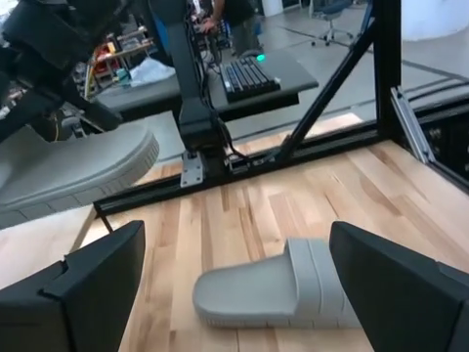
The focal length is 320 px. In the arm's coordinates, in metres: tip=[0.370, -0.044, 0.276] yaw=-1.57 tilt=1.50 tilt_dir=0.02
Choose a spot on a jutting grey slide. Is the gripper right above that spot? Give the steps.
Jutting grey slide: pixel (38, 177)
Going straight down, the gripper lands: below the image
Error right in the image ≈ -0.168 m
Error up in the image ≈ 0.160 m
Image right, in the arm's axes = (cos(yaw), sin(yaw)) = (cos(-1.57), sin(-1.57)) = (0.001, -1.000)
Image up, in the arm's axes = (-sin(yaw), cos(yaw)) = (1.000, 0.001)
Move = error right · image right + error up · image up = -0.168 · (0.001, -1.000) + 0.160 · (1.000, 0.001) = (0.160, 0.168) m
Goal = tip + move = (0.370, -0.044) + (0.160, 0.168) = (0.530, 0.124) m
Distance to move = √(0.160² + 0.168²) = 0.232 m
Lined up (within 0.02 m)? 0.232 ≥ 0.02, so no
